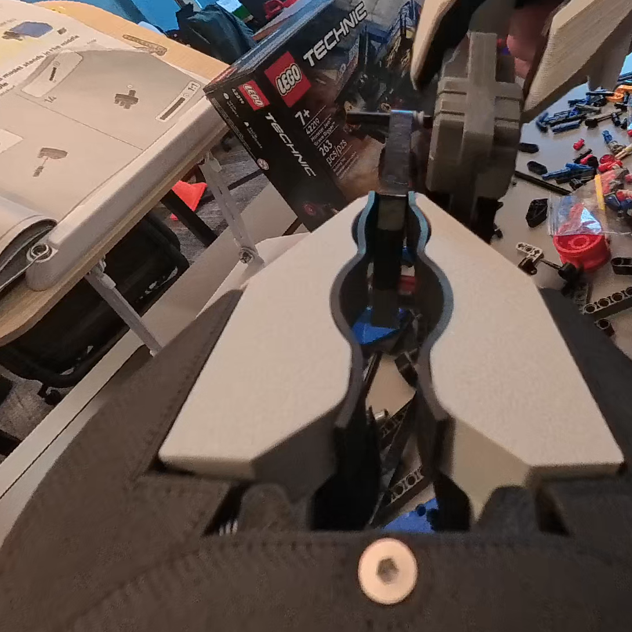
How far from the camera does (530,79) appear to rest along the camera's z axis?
118mm

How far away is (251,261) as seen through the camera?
54.1 cm

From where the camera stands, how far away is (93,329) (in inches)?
57.13

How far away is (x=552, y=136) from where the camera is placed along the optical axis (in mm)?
376

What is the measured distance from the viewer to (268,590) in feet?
0.177

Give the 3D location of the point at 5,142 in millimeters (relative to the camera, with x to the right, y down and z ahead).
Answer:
(-220, -133, 369)

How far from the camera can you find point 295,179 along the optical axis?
0.379m

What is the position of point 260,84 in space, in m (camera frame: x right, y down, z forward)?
(-0.036, -0.163, 0.312)

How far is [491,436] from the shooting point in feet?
0.219

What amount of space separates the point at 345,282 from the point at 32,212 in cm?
29.8

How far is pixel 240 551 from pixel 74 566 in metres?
0.020

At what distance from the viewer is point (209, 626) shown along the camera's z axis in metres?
0.053

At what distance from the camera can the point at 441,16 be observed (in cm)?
12.7

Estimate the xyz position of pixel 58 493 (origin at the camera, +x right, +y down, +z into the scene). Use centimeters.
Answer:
(-3.2, 2.1, 7.1)
